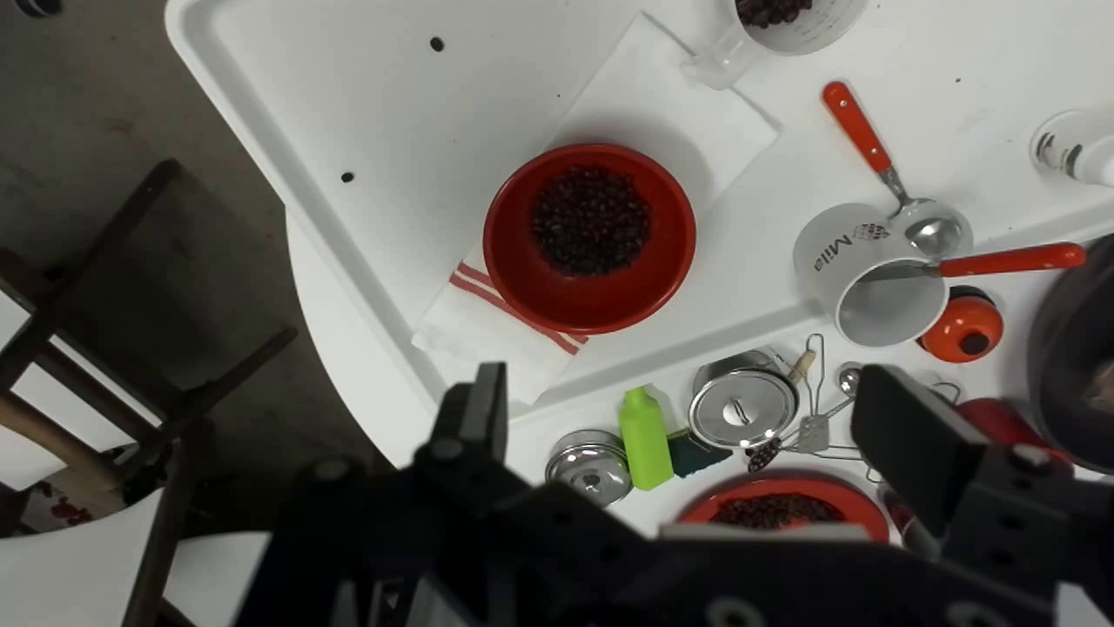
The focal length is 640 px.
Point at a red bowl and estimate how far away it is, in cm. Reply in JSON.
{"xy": [565, 305], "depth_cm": 54.1}
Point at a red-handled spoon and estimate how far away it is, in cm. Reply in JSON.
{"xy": [858, 126], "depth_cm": 48.4}
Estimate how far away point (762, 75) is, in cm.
47.9
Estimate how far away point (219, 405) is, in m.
1.521
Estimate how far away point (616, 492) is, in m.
0.682
